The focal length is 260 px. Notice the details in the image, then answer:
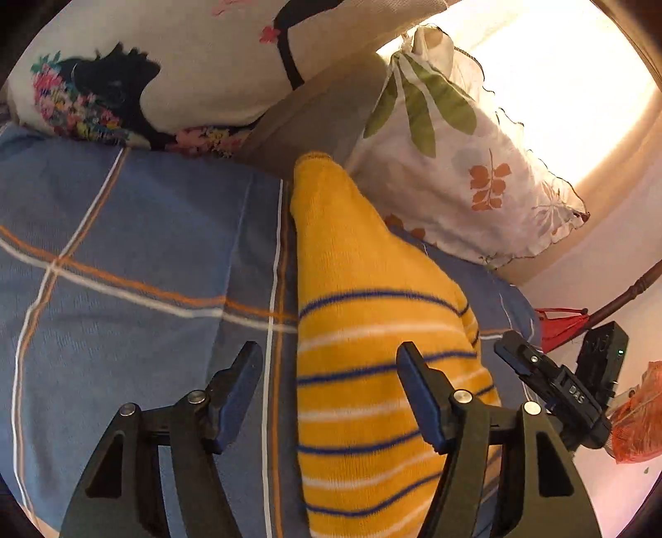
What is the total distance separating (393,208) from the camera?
0.322m

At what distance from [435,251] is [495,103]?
0.238 metres

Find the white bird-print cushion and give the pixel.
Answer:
[199,62]

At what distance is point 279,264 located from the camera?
0.654 ft

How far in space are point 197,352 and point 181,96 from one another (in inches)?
7.20

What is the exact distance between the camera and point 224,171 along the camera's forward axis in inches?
8.63

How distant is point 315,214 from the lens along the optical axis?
0.179m

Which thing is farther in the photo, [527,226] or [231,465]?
[527,226]

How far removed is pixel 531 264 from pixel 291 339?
24.57 inches

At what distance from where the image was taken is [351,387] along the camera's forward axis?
0.125 m

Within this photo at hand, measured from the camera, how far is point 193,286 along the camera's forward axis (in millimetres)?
156

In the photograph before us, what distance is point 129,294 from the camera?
0.129 m

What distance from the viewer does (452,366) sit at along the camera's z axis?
0.161 meters

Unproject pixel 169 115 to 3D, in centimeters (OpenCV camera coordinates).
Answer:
(-12.9, -13.0, 14.2)

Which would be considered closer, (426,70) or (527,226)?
(426,70)

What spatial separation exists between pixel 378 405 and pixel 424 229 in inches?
11.29

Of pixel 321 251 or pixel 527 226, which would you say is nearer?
pixel 321 251

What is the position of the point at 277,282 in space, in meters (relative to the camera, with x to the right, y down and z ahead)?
(-0.041, 0.003, 0.192)
